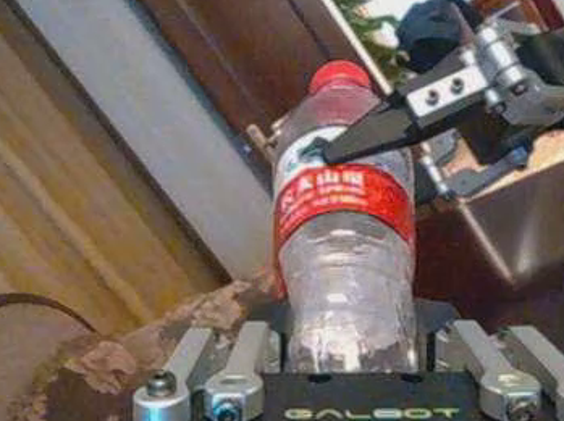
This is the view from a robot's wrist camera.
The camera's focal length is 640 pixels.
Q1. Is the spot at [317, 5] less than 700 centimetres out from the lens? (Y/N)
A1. Y

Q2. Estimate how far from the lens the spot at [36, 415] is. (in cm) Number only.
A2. 155.2

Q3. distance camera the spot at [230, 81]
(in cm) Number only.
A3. 231.9

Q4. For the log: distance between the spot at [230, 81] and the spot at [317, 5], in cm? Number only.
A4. 71.8

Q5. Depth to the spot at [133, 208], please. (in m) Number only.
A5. 3.008

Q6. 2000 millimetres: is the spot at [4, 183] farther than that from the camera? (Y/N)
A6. Y

